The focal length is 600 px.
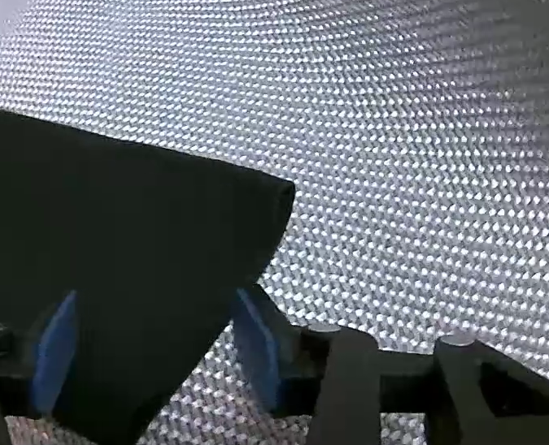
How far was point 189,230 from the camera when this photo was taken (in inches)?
6.30

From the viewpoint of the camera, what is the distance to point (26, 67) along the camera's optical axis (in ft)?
0.785

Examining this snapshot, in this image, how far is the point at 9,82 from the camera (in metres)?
0.235

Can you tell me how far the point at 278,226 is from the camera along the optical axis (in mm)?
168

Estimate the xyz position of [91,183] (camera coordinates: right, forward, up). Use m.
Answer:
(-0.053, 0.170, 0.011)

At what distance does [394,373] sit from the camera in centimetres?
8.9

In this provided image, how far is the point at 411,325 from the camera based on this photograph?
153mm

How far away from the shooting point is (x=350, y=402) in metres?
0.075

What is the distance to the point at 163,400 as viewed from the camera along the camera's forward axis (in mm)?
133

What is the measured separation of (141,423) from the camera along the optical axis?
0.428 feet
